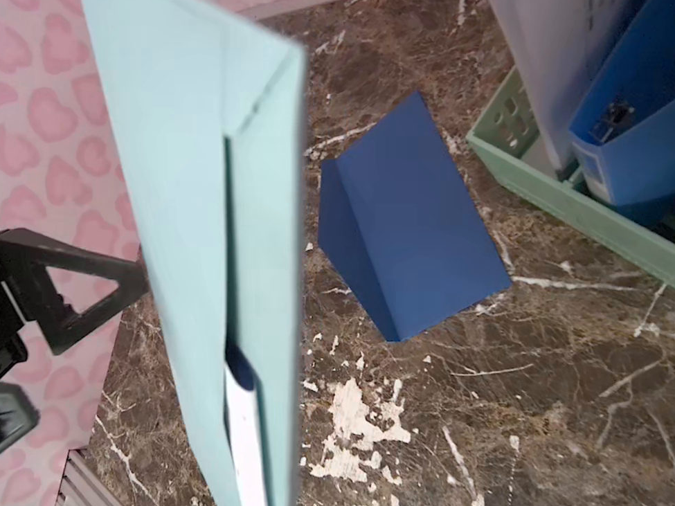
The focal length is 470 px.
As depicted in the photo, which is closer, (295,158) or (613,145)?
(295,158)

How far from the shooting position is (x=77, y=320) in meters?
0.230

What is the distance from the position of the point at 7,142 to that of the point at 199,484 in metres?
0.525

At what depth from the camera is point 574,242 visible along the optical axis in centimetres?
39.9

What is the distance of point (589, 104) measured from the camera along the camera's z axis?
0.257 metres

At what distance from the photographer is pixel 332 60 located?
1.972 feet

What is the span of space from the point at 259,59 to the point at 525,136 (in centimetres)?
39.1

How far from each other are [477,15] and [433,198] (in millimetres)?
172

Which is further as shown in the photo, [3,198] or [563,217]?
[3,198]

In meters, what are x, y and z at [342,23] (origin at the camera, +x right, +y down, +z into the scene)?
(0.001, -0.258, 0.606)

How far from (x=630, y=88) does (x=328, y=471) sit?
0.382 metres

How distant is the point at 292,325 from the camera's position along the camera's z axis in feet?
0.215

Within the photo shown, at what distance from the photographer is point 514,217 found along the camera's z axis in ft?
1.411

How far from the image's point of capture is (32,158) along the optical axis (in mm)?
660

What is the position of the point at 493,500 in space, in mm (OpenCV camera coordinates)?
(125, 189, 379)

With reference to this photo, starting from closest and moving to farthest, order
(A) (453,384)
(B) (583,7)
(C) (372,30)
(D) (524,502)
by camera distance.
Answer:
(B) (583,7) < (D) (524,502) < (A) (453,384) < (C) (372,30)

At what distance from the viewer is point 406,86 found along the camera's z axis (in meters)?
0.530

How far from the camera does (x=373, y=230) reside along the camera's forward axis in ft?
1.659

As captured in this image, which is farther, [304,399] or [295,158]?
[304,399]

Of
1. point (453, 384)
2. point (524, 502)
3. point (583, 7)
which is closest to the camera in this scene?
point (583, 7)

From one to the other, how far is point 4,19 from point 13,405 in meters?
0.689

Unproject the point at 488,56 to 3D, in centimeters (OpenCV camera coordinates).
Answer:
(13.8, -17.0, 48.4)

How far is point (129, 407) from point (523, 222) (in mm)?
604
